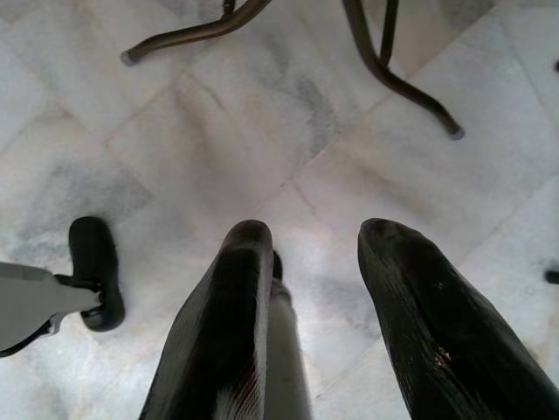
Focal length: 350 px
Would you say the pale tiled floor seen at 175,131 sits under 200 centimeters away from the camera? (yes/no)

Yes

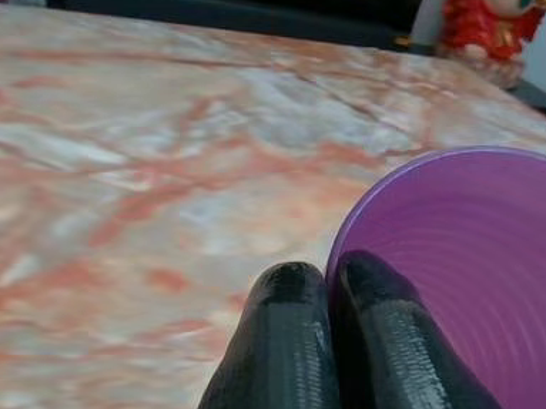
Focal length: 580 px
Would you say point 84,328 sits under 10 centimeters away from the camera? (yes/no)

No

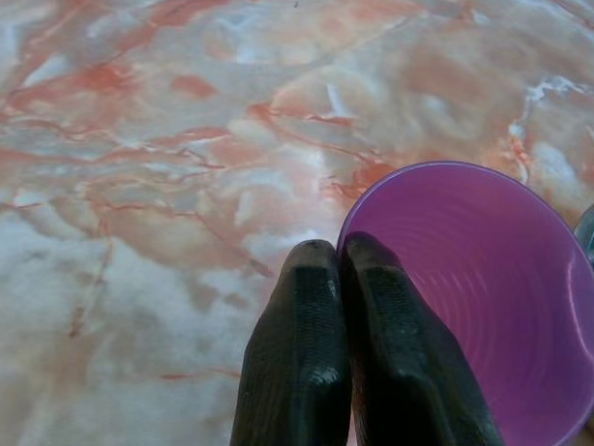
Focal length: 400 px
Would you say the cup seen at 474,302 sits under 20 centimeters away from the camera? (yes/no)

Yes

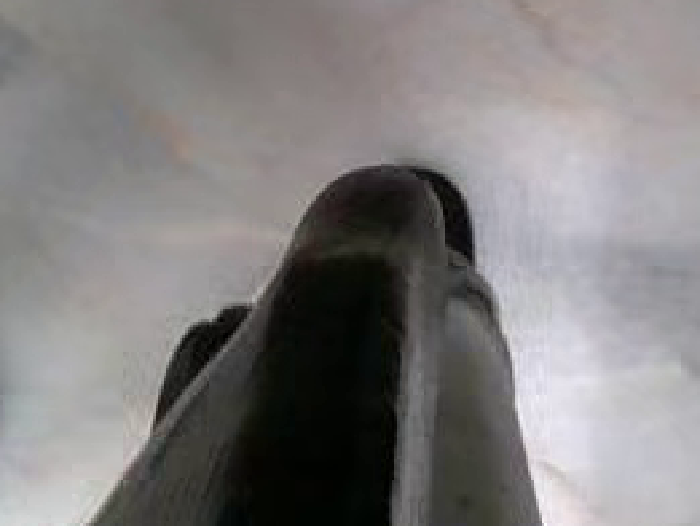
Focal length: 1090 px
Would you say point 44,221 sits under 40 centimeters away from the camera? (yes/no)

No

